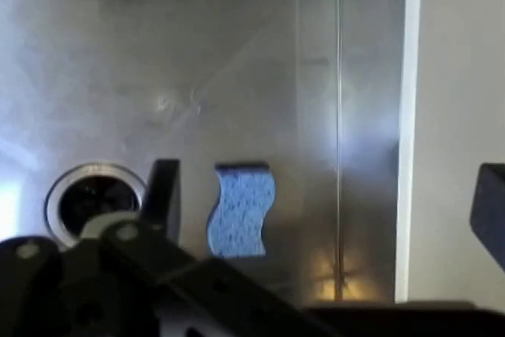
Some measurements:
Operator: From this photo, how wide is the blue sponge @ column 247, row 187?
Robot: 5.9 cm
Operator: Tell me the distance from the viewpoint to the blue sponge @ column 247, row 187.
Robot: 62.1 cm
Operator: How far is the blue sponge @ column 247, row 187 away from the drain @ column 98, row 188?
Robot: 16.7 cm
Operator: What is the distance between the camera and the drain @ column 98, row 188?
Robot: 61.2 cm
